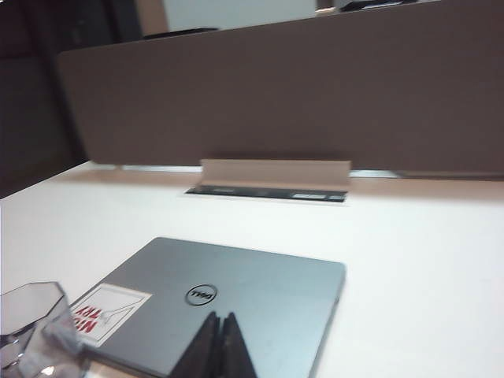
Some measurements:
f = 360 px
Question: gap between jaw tips and the white sticker located at (104, 310)?
A: 41.5 centimeters
B: 23.0 centimeters
Answer: A

Question: The laptop located at (282, 297) left of the gripper?
A: No
B: Yes
Answer: A

Question: By how much should the gripper move forward to bring its tips level with the laptop located at (282, 297)?
A: 24.0 centimeters
B: 128.4 centimeters
C: 41.9 centimeters
D: 73.4 centimeters
Answer: A

